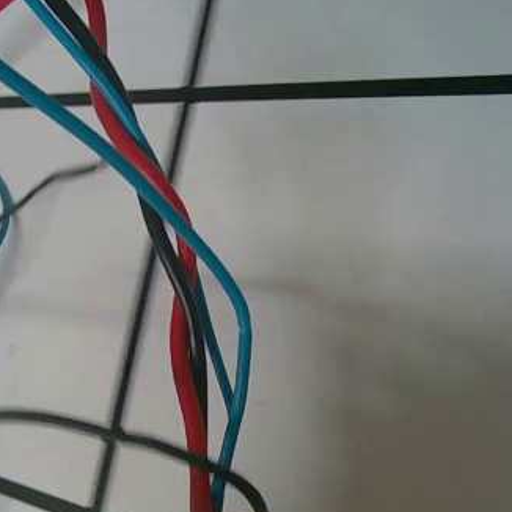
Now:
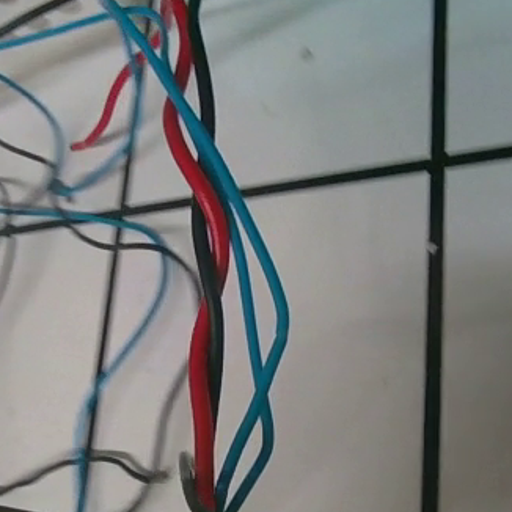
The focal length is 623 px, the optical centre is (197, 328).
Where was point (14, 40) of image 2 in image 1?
out of view
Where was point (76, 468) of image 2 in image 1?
[97, 440]
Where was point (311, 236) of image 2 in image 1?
[491, 162]
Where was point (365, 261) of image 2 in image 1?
out of view
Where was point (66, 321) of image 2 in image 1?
[95, 236]
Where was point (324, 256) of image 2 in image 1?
[509, 195]
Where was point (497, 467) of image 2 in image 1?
out of view
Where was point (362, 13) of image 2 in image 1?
out of view
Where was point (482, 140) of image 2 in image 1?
out of view
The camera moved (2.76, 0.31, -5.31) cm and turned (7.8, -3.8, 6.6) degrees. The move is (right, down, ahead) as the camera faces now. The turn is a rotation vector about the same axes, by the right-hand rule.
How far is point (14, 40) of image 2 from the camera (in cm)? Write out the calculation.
Same point in image 1: out of view, so can't triangulate
Estimated depth ≈ 22.5 cm
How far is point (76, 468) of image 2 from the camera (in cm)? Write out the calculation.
Same point in image 1: (97, 440)
Lens distortion: small
Without the rotation = (97, 440) rotated by (-7.8, 3.8, -6.6) degrees = (155, 538)
Disparity in x = 155 − 76 = 79 px
Pixels from centre = 155 − 197 = -42 px
Depth = (focal length × move right − pixels from centre × move ahead) / disparity = (623 × 2.76 − (-42) × (-5.31)) / 79 = (1719.48 − 223.02) / 79 = 1496.46 / 79 = 18.9 cm
